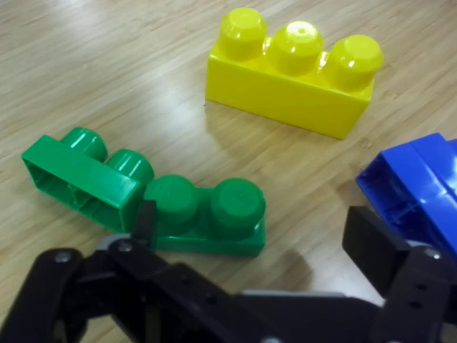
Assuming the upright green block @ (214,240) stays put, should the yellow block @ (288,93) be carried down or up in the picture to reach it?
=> down
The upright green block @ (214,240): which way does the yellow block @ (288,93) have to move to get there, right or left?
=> left
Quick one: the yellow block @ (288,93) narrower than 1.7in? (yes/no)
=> No
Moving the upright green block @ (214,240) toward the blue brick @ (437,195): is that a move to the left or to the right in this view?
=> right
